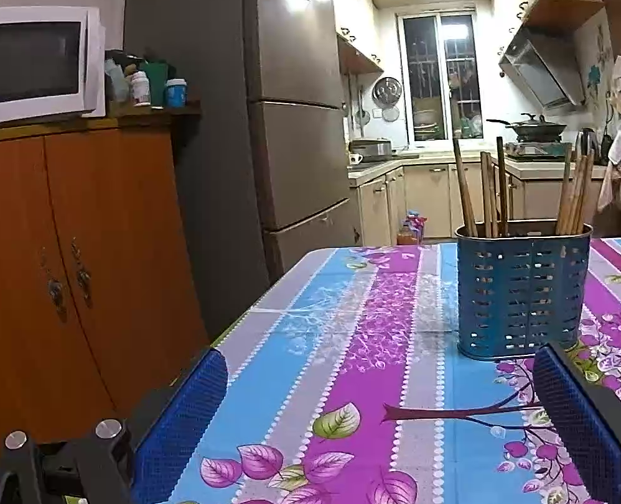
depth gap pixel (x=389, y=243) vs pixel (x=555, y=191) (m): 1.10
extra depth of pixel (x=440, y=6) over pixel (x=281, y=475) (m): 2.75
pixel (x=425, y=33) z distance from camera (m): 3.24
